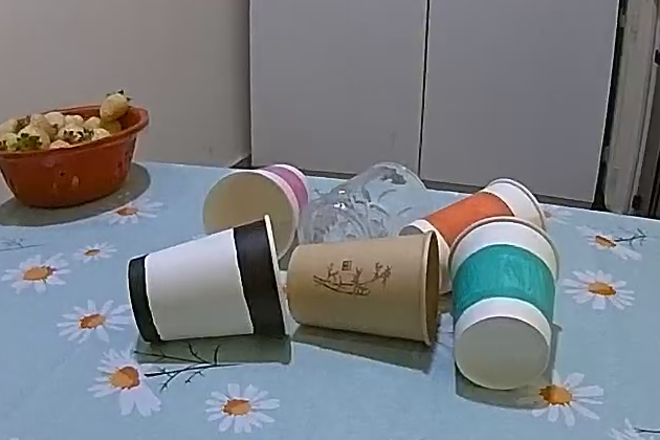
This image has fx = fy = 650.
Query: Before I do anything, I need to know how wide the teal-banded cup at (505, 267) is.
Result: 58 millimeters
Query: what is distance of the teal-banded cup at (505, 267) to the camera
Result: 363 millimeters
